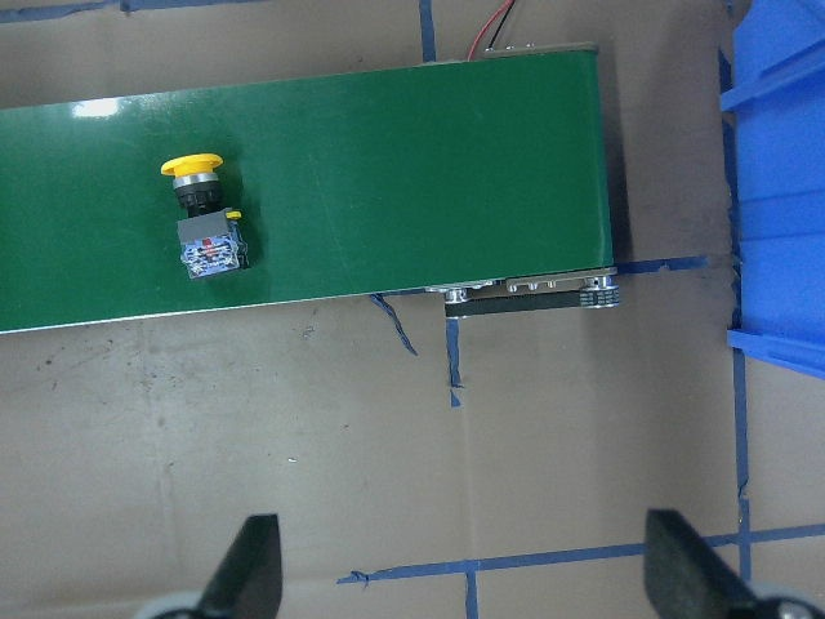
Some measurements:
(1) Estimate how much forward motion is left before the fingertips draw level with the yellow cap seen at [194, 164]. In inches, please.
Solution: Something like 9.8 inches.
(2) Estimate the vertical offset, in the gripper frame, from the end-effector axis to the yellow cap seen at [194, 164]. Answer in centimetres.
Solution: It's 12.7 centimetres up in the gripper's frame.
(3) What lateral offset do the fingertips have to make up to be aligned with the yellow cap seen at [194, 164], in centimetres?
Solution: I'd say 15.8 centimetres left.
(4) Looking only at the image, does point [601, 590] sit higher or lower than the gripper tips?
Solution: In the image, point [601, 590] appears lower than the gripper tips.
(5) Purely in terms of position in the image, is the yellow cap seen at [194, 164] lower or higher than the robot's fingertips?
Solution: In the image, the yellow cap seen at [194, 164] appears higher than the robot's fingertips.
